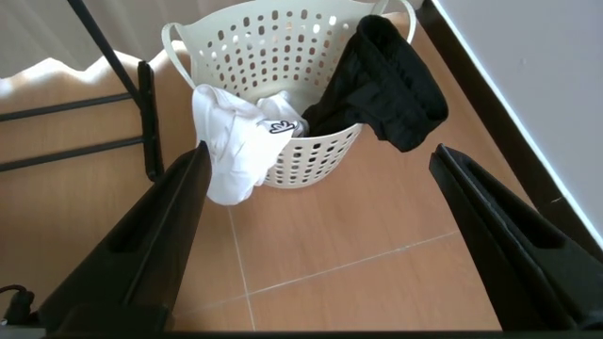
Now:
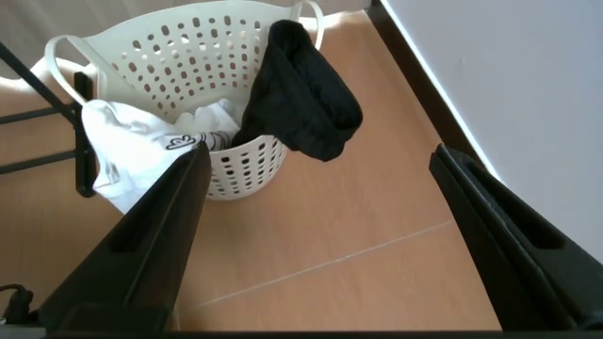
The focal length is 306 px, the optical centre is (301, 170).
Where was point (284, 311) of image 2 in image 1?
[349, 296]
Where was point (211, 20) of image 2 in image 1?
[289, 13]
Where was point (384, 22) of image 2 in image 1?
[435, 23]
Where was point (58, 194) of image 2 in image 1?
[128, 177]
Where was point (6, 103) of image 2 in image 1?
[74, 89]
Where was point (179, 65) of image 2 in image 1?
[250, 56]
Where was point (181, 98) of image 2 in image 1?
[245, 88]
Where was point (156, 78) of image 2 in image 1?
[230, 68]
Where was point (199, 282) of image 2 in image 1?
[266, 265]
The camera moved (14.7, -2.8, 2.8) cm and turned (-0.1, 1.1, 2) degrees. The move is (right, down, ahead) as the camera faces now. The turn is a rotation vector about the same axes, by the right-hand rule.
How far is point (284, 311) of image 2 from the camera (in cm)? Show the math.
Match in image 1: (349, 296)
Lens distortion: small
Corrected for the turn = (349, 296) rotated by (0.1, -1.1, -2) degrees = (347, 293)
Shift in x = 347 - 284 = 63 px
Pixels from centre = 347 - 301 = 46 px
Depth = (focal length * move right - pixels from centre * move ahead) / shift = (306 * 14.7 - 46 * 2.8) / 63 = (4498.2 - 128.8) / 63 = 4369.4 / 63 = 69.4 cm
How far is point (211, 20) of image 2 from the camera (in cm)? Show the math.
Match in image 1: (289, 13)
Lens distortion: small
Corrected for the turn = (289, 13) rotated by (0.1, -1.1, -2) degrees = (278, 13)
Shift in x = 278 - 211 = 67 px
Pixels from centre = 278 - 301 = -23 px
Depth = (focal length * move right - pixels from centre * move ahead) / shift = (306 * 14.7 - (-23) * 2.8) / 67 = (4498.2 - (-64.4)) / 67 = 4562.6 / 67 = 68.1 cm
